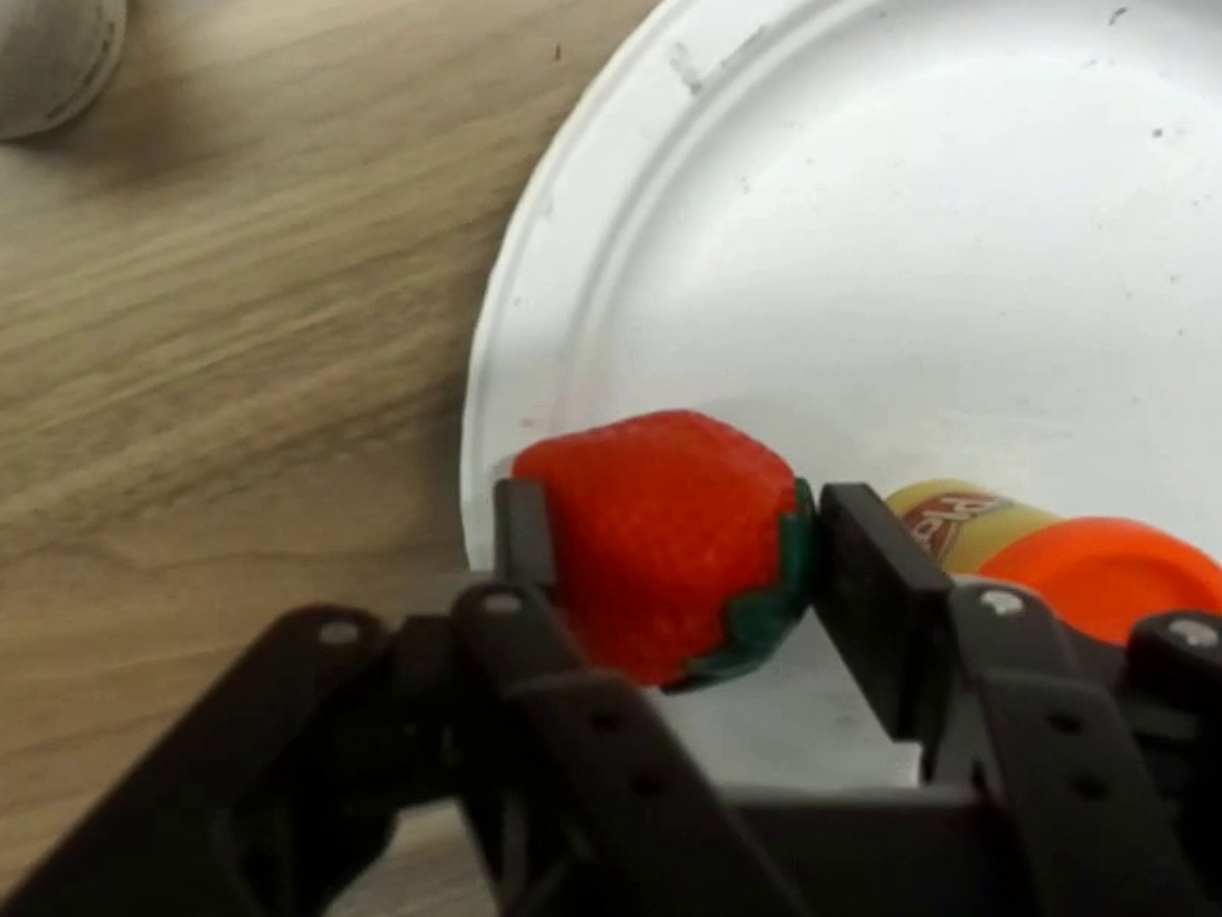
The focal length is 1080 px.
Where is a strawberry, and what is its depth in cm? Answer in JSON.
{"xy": [672, 515], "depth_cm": 15.6}
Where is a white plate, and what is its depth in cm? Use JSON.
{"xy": [975, 213], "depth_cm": 20.5}
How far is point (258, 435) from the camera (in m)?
0.205
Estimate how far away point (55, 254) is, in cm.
19.6
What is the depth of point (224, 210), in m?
0.197
